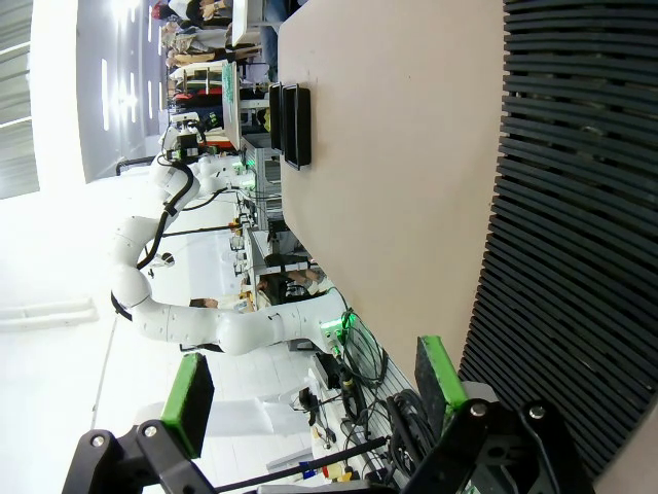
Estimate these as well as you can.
Operator: Given point [258, 371] and the long black ribbed rack @ [576, 205], return the one farther from the camera. Reply in plain English.
Robot: point [258, 371]
Operator: depth from camera for point [373, 208]
Reply in plain English.
Robot: Looks like 0.53 m.
Operator: Along the viewing direction, how far away is point [496, 440]? Reply in plain English.
Robot: 0.09 m from the camera.
Operator: distance from camera to point [121, 156]? Reply in plain English.
Robot: I'd estimate 4.97 m.
Operator: In this picture, how far from the camera is point [118, 192]? Reply in plain English.
Robot: The depth is 3.65 m.
